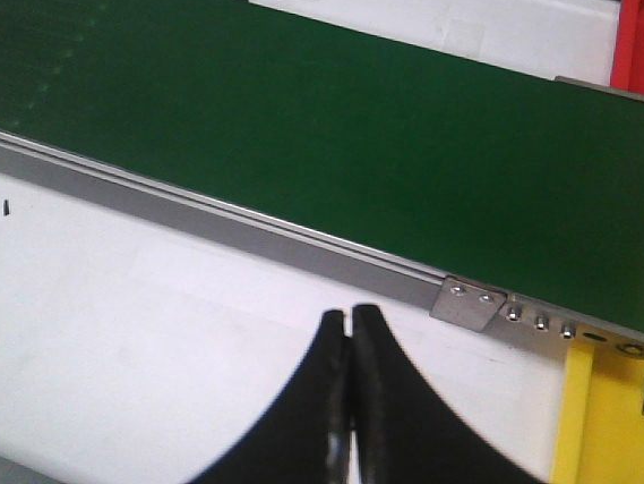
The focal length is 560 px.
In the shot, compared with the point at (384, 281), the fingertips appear lower.
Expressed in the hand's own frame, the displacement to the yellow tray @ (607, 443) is 5.7 inches to the right, 6.8 inches down and 6.1 inches forward.
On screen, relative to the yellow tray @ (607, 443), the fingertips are higher.
